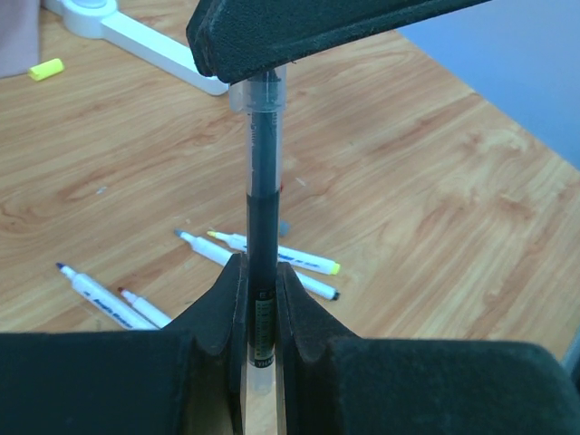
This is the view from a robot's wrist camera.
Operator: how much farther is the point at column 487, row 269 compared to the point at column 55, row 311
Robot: 13.7cm
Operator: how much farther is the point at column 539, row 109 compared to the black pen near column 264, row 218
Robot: 48.5cm
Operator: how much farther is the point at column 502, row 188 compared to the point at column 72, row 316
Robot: 21.6cm
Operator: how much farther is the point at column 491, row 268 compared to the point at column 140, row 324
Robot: 13.6cm
